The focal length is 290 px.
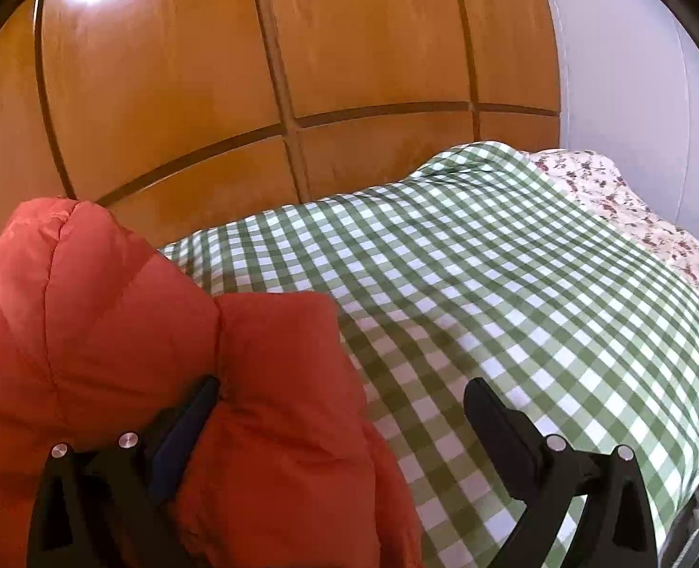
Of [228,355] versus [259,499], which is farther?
[228,355]

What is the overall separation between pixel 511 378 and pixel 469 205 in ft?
0.929

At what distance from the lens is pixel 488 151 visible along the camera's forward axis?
434mm

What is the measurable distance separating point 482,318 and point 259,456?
0.201 metres

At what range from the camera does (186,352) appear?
113 mm

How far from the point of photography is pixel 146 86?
0.942 ft

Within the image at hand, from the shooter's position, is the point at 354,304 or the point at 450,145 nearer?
the point at 354,304

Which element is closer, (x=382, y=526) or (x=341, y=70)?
(x=382, y=526)

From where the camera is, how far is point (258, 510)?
0.206 feet

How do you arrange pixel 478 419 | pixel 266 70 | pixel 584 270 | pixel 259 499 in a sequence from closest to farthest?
pixel 259 499
pixel 478 419
pixel 584 270
pixel 266 70

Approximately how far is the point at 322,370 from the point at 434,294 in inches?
7.07

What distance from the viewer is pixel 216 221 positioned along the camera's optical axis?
1.490ft

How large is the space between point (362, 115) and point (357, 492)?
51.6 cm

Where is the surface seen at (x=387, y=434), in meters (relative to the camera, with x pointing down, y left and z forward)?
(0.084, -0.022, 0.150)

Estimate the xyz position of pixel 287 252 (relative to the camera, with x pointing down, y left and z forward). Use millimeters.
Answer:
(-36, 71, 334)

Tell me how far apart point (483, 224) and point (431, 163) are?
20.0 cm

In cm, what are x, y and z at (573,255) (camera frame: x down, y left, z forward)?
(-3.9, -27.1, 27.9)

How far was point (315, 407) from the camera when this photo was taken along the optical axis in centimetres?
9.2

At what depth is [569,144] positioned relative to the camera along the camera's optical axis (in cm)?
59.0

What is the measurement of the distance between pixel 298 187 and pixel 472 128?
0.390 metres

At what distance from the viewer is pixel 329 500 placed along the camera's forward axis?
6.9 centimetres

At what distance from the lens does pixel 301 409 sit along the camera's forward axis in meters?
0.090

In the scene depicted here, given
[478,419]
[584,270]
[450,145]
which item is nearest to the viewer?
[478,419]
